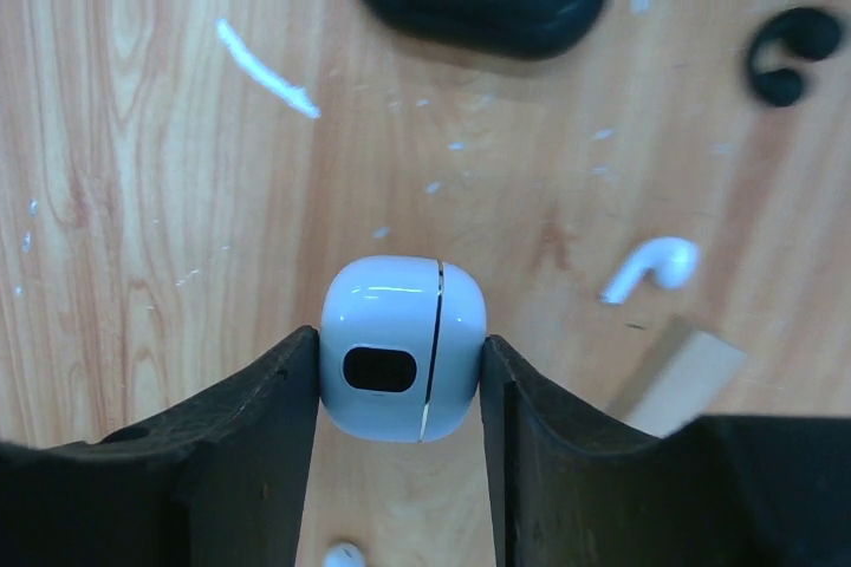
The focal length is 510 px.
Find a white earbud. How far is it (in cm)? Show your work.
Location: (667, 254)
Edge pixels: (614, 277), (698, 254)
Size in the image = √((698 − 614)² + (277 − 254)²) = 87 px
True size ≈ 2.7 cm
Depth = focal length × true size ÷ size in the image = 510 × 2.7 ÷ 87 = 15.8 cm
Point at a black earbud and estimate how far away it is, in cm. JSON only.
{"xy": [806, 28], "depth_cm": 14.1}
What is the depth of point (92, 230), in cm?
14.8
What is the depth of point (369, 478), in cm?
19.3
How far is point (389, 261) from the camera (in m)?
0.135
